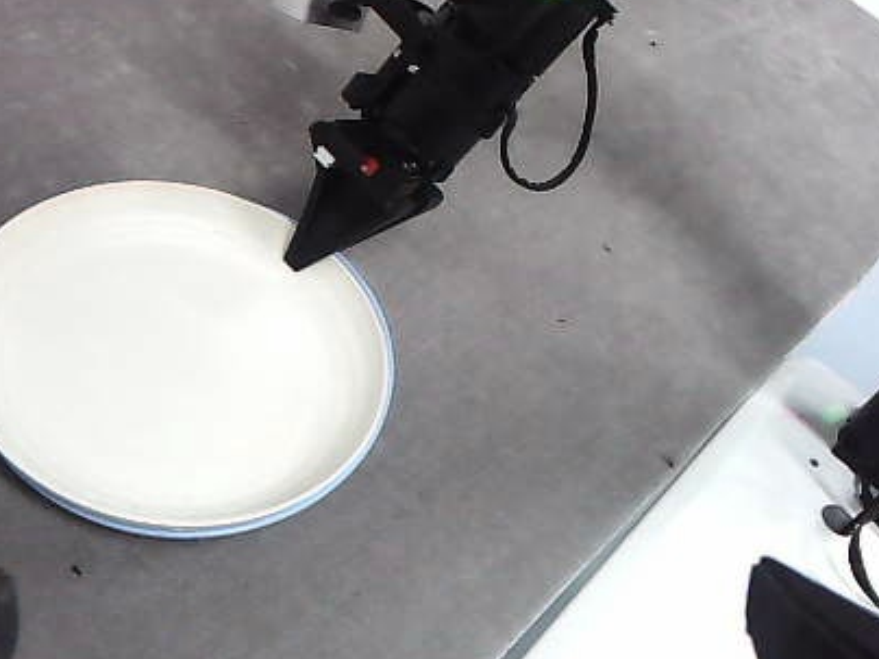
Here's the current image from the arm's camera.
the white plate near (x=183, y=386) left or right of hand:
left
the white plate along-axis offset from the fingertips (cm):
35.2
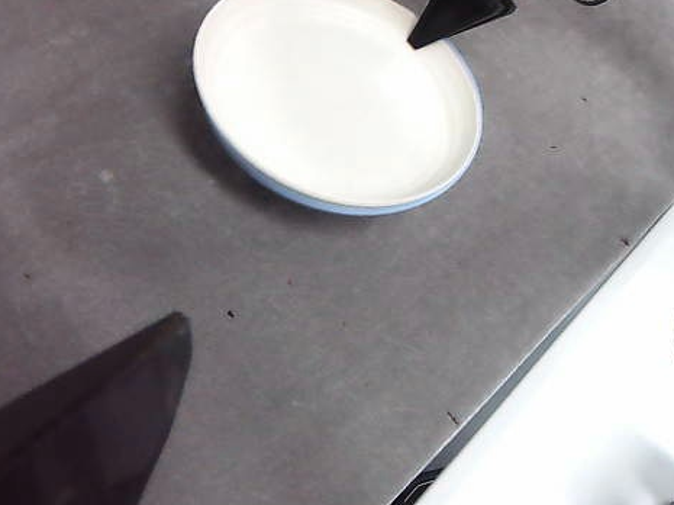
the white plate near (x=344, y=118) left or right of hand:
left
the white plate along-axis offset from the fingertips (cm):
39.0
